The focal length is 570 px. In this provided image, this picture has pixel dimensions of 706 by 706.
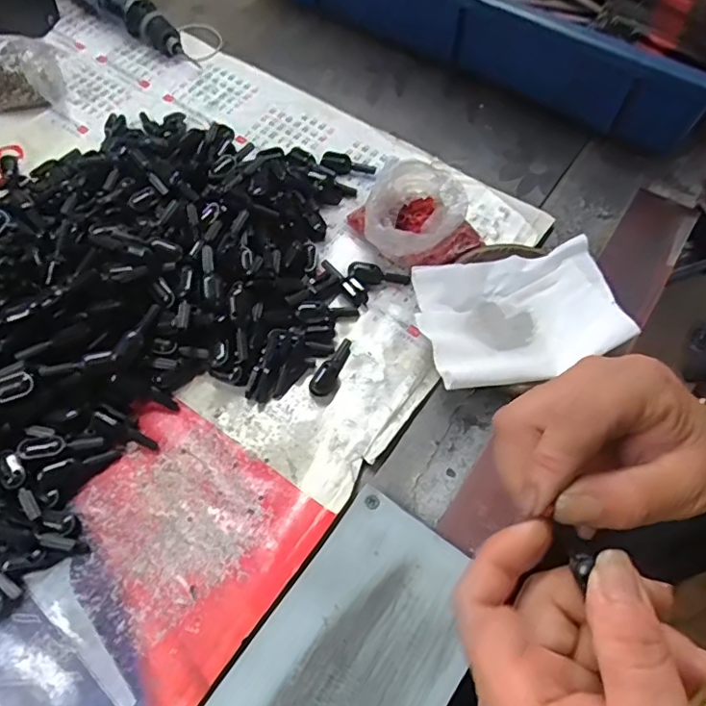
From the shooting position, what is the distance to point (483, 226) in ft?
1.404

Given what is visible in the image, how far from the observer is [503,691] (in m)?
0.186

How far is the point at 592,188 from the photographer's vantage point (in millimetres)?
456

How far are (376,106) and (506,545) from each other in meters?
0.417

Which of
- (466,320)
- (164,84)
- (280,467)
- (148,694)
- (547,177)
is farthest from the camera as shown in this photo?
(164,84)

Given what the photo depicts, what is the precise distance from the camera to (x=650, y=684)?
0.573 feet

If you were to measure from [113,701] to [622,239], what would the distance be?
1.420ft

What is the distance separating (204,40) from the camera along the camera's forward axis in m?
0.538

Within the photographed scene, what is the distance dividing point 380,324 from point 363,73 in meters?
0.288

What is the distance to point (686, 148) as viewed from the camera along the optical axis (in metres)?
0.479

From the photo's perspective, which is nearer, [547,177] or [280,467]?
[280,467]

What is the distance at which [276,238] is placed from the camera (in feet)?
1.315

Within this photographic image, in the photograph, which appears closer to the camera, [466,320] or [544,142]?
[466,320]

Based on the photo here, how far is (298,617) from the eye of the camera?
29.1cm

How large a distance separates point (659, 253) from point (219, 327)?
315 millimetres

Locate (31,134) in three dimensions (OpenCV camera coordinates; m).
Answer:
(-0.265, -0.180, 0.466)

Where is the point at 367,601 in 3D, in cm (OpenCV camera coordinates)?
(0.8, 13.0, 29.4)

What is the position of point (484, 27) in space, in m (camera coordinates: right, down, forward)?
(0.107, -0.266, 0.469)

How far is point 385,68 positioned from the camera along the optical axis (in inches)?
21.19

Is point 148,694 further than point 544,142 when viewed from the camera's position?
No

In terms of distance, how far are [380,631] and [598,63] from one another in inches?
16.52

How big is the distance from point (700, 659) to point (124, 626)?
258mm

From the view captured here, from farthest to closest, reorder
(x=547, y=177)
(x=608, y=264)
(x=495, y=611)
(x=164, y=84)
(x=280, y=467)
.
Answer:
(x=164, y=84) → (x=547, y=177) → (x=608, y=264) → (x=280, y=467) → (x=495, y=611)
